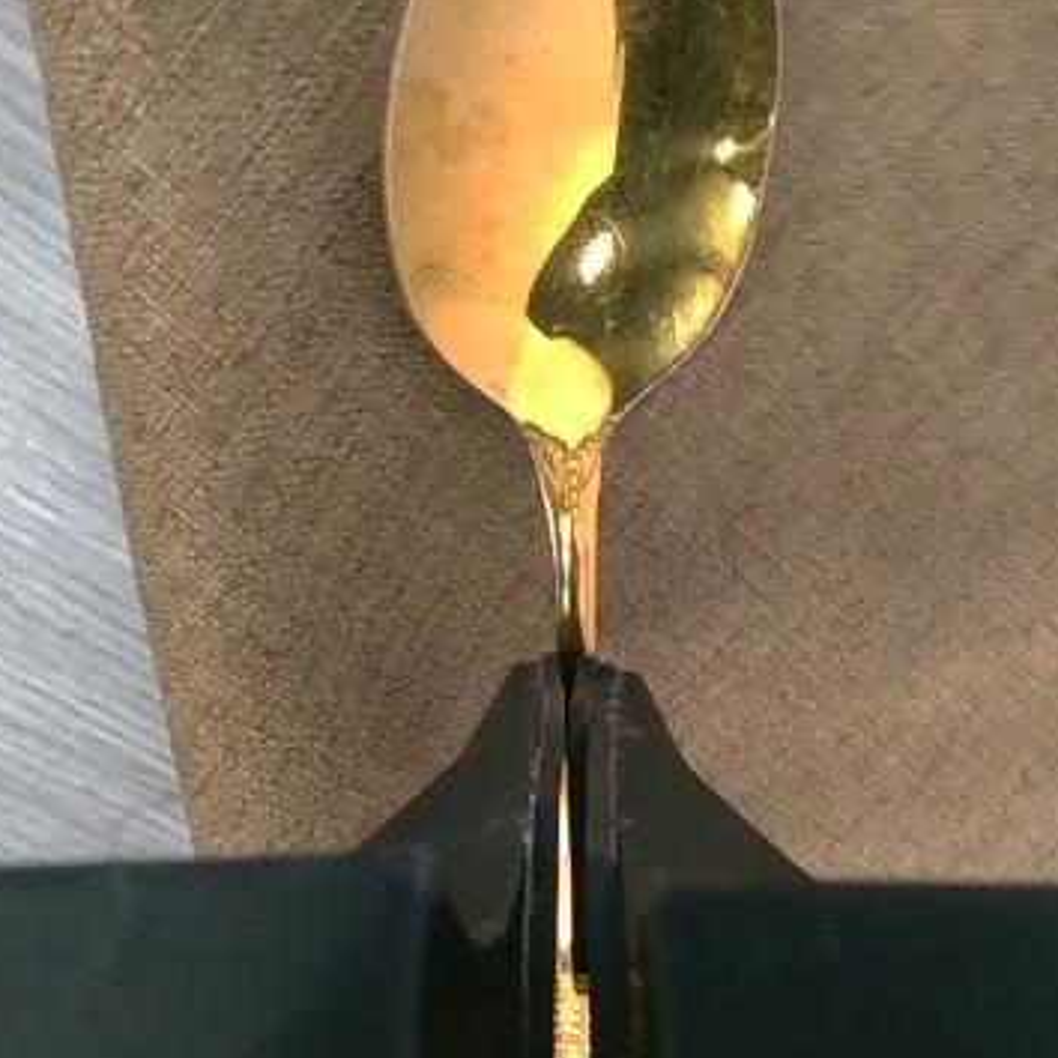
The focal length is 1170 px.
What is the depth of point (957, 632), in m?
0.172
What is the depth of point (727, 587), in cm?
16.4
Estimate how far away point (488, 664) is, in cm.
16.1
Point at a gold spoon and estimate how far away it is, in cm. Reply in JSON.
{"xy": [584, 94], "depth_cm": 11.2}
